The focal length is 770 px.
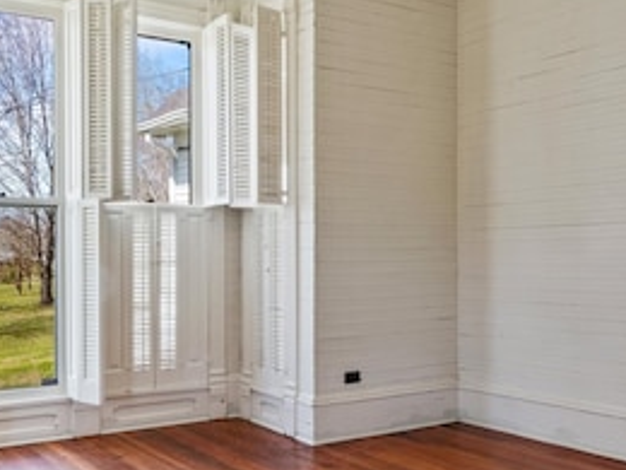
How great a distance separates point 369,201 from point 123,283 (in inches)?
65.9

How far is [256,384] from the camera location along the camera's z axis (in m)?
5.29

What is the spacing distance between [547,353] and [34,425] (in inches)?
126

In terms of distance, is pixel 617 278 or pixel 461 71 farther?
pixel 461 71

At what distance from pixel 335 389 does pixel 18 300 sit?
2.06 metres

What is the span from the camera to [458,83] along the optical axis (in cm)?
548

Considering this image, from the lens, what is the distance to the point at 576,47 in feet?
15.7

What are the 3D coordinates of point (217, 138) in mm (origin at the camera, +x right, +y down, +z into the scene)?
(-638, -633, 5091)

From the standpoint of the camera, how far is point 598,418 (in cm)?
459

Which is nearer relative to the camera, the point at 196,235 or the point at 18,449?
the point at 18,449

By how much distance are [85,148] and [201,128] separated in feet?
3.21

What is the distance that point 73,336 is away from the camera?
4.71 m

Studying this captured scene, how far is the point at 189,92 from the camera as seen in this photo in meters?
5.38

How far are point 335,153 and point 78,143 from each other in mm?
1589

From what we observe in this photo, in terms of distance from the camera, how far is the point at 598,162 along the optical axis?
4656mm

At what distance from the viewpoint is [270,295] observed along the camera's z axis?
516cm

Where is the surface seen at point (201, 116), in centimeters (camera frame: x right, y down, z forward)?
(-78, -81, 532)

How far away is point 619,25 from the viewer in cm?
455

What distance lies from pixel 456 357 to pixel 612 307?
1.21 meters

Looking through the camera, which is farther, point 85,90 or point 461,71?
point 461,71

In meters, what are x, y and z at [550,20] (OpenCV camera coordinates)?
(1.44, -1.31, 4.92)
